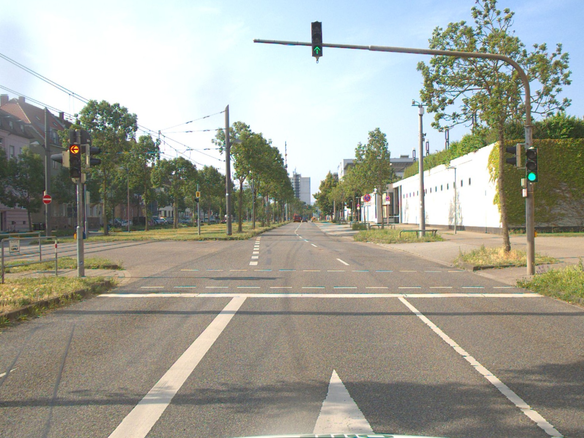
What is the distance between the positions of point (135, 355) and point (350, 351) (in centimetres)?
243

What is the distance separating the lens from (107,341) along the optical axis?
743 centimetres

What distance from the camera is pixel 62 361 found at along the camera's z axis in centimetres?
640

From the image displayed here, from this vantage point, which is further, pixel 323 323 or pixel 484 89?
pixel 484 89

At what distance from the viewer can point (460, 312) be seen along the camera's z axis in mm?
9461

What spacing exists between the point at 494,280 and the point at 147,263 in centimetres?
1110

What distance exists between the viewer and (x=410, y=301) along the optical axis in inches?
430

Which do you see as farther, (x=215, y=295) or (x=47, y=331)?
(x=215, y=295)

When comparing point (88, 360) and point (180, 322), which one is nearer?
point (88, 360)

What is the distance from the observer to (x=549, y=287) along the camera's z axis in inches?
457

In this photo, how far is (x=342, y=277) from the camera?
15412 mm

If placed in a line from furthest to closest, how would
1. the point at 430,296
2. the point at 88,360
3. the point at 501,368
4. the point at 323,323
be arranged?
the point at 430,296 > the point at 323,323 > the point at 88,360 > the point at 501,368

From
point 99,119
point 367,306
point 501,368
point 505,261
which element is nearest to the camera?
point 501,368

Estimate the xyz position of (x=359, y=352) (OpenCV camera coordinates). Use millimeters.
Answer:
(778, 1466, 6799)

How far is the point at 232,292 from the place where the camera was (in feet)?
39.6

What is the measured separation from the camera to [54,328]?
8451mm

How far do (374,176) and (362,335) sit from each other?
4059cm

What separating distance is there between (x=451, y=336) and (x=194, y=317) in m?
3.90

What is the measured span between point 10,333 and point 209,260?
13.7 metres

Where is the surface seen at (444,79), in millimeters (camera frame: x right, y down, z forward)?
(4509, -3935, 17291)

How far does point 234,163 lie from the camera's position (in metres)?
48.9

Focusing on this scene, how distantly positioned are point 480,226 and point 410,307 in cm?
3480

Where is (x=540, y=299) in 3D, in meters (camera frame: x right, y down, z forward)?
(4.64, 1.44, 10.86)
